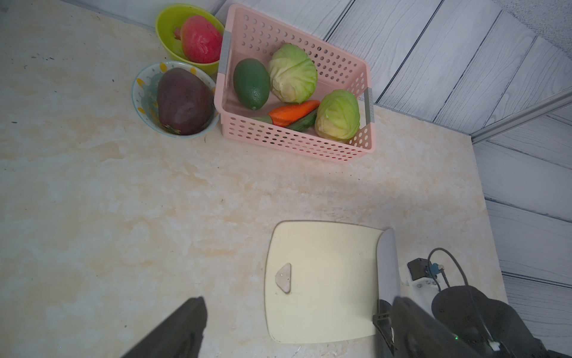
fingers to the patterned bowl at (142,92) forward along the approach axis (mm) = 257
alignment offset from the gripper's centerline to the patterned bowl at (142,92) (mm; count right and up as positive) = -216, +67
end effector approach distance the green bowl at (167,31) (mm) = 353
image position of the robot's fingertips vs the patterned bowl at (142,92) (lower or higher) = lower
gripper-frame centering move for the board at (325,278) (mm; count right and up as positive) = +66, -226
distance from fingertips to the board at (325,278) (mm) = 305
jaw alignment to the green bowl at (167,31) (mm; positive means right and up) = -209, +152
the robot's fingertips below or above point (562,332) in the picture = above
